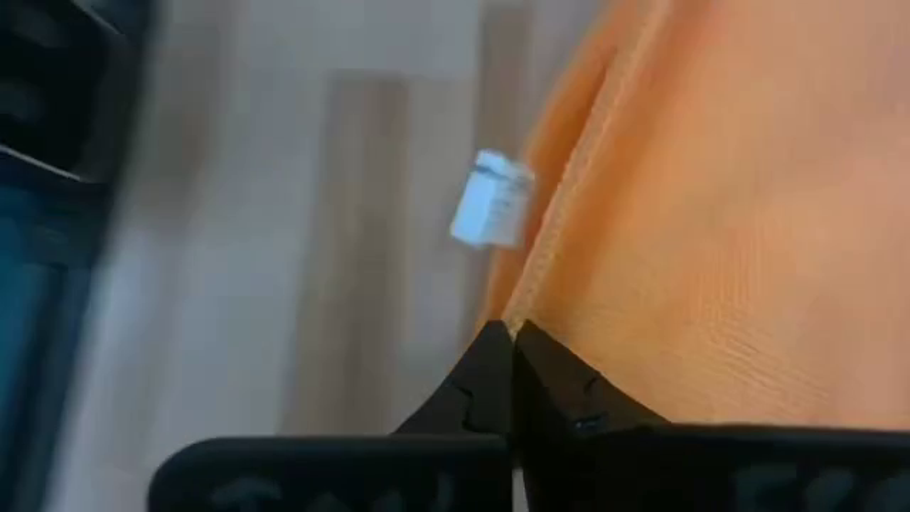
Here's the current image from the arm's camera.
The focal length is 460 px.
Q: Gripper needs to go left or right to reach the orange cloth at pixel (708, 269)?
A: right
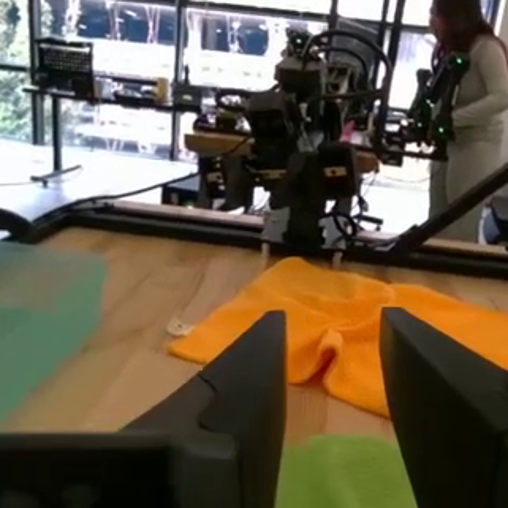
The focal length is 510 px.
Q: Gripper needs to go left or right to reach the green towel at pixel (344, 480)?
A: right
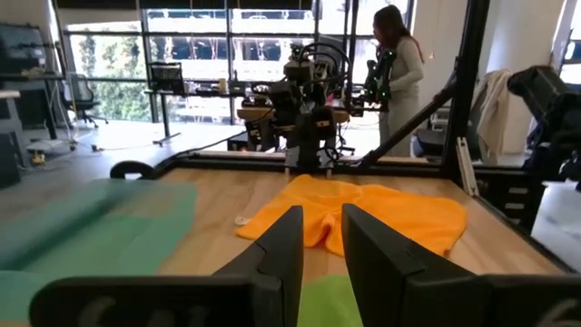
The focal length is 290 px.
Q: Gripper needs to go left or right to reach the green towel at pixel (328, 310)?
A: right
